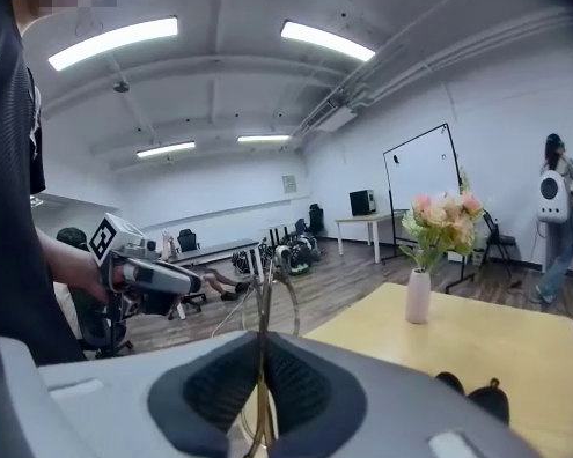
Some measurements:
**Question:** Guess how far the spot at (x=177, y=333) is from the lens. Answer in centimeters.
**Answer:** 147.5 centimeters.

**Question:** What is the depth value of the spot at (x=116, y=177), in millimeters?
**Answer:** 3404 millimeters.

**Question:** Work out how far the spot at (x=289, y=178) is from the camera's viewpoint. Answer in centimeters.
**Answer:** 568.6 centimeters.

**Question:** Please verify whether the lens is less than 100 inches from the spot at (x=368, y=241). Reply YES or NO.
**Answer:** NO.

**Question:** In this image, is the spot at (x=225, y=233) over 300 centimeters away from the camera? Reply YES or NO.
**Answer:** YES.

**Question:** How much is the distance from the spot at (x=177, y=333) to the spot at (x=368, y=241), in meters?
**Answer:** 4.130 meters.

